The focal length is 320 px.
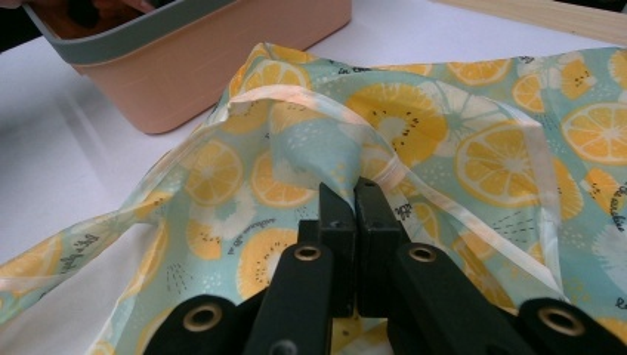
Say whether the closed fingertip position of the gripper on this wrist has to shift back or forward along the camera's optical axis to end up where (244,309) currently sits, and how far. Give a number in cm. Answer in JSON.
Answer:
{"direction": "back", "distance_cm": 5.1}

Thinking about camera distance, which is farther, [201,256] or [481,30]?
[481,30]

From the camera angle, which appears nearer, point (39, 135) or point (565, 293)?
point (565, 293)

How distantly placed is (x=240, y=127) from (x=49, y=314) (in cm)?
15.6

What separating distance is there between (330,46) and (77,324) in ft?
1.001

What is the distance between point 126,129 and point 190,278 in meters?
0.183

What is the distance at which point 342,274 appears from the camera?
0.078 m

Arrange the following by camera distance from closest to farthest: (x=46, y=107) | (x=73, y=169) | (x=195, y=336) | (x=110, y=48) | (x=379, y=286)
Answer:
(x=195, y=336) < (x=379, y=286) < (x=110, y=48) < (x=73, y=169) < (x=46, y=107)

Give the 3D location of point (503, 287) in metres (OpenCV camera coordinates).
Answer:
(0.075, 0.043, 0.125)

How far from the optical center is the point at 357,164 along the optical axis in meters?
0.111

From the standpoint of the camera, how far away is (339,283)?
0.256 ft

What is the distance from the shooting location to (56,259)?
16.8 cm

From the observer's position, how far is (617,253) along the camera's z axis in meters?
0.141

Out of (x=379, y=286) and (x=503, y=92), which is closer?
(x=379, y=286)

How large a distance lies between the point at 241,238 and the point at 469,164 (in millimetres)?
124

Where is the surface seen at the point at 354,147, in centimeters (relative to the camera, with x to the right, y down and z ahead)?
(1.5, -1.1, 11.6)

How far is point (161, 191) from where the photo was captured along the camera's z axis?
183 mm

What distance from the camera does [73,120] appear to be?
1.005 feet

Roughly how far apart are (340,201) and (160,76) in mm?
201

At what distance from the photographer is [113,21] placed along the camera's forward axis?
1.105ft

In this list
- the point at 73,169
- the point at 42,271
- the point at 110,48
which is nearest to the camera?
the point at 42,271

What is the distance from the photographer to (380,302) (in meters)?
0.079

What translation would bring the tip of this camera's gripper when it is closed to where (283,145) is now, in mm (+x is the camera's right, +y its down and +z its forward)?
(-21, -22, 22)

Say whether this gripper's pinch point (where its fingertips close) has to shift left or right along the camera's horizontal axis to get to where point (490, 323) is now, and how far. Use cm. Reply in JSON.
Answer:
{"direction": "right", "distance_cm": 2.0}

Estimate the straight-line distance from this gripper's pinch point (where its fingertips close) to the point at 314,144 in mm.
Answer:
22

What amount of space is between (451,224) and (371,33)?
0.253 meters

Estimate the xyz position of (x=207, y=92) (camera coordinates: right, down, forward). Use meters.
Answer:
(-0.088, -0.072, 0.269)
